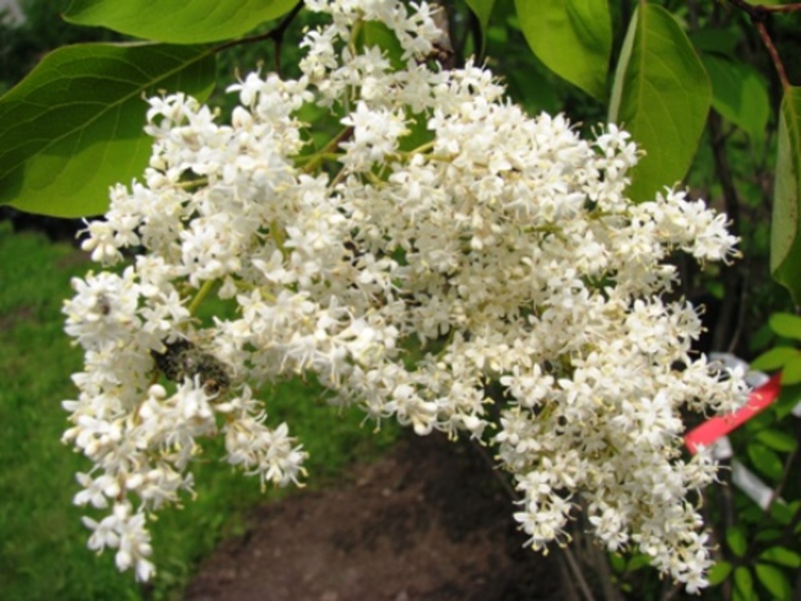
Question: Estimate the real-world distance between the thin flower stem near (x=327, y=150) and the red plastic plant tag near (x=734, y=418). Roughly is fine.
Answer: 13 cm

Question: the thin flower stem near (x=327, y=150) vs the large green leaf near (x=739, y=94), which is further away
Answer: The large green leaf

